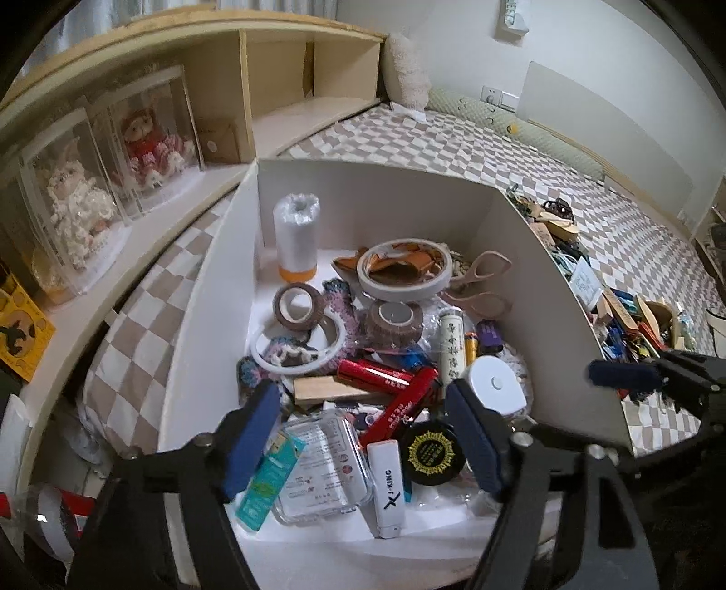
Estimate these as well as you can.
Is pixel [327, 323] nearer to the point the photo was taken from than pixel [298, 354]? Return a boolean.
false
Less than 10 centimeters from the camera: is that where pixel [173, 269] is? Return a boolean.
false
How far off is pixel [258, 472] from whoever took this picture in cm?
15.9
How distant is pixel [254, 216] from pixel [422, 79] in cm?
97.2
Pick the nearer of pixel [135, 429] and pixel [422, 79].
pixel [135, 429]
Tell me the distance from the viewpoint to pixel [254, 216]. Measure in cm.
24.8
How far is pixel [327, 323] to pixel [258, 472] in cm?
14.5
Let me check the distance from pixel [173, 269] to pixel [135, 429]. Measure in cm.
19.0
